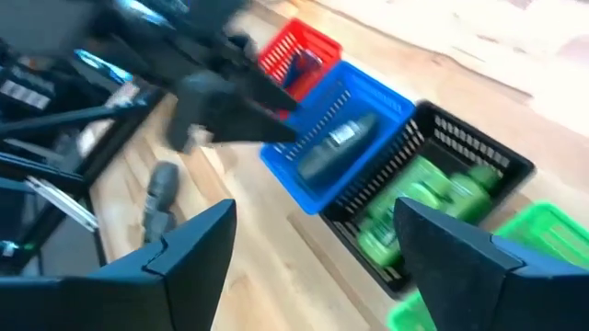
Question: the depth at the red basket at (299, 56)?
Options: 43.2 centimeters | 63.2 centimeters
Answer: 43.2 centimeters

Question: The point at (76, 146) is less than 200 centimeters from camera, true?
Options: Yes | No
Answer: Yes

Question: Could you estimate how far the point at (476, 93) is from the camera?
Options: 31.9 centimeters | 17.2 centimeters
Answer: 31.9 centimeters

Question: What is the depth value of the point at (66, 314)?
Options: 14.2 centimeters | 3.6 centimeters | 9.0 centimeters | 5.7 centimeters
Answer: 3.6 centimeters

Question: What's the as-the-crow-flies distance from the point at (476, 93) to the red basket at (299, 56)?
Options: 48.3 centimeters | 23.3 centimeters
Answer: 23.3 centimeters

